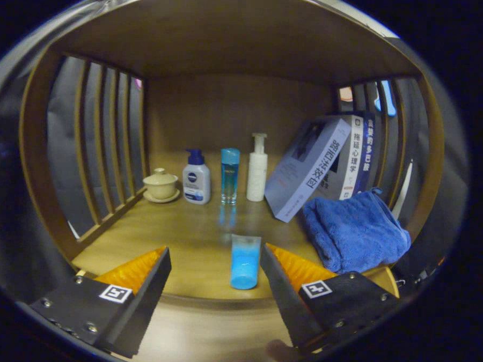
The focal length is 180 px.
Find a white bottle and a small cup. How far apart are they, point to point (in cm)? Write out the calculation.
White bottle: pixel (196, 171), depth ≈ 36.7 cm
Small cup: pixel (160, 182), depth ≈ 37.4 cm
Gap in the image plane ≈ 8.5 cm
Depth gap = 37.4 - 36.7 = 0.7 cm
Distance = √(gap in the image plane² + depth gap²) = √(8.5² + 0.7²) = 8.5 cm
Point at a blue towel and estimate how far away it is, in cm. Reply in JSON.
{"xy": [358, 236], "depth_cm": 16.9}
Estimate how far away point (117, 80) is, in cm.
25.3
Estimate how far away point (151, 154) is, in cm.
45.3
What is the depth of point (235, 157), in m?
0.364
